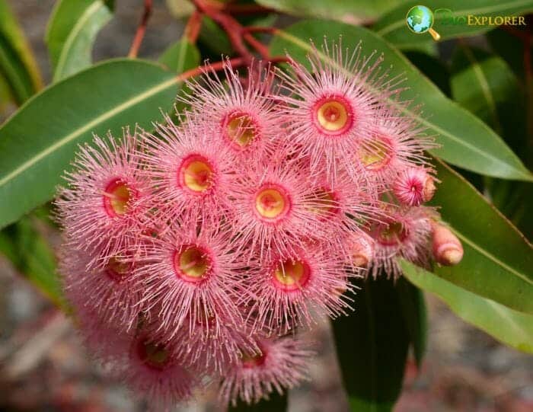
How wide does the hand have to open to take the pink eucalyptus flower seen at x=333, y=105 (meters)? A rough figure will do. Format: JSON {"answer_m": 0.04}
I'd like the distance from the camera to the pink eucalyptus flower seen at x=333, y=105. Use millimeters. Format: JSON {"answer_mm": 313}
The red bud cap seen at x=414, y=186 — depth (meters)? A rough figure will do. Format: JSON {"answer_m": 0.30}
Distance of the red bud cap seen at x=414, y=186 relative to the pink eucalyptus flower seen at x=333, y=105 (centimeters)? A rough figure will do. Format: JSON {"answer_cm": 4}
